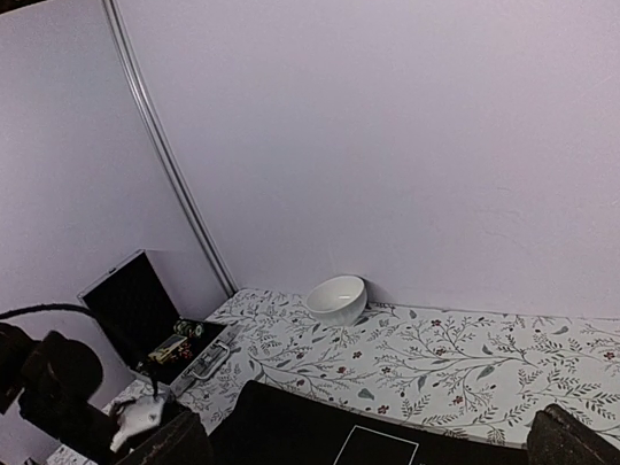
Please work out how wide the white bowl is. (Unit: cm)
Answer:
roughly 11.3 centimeters
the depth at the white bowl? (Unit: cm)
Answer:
Approximately 74.8 centimeters.
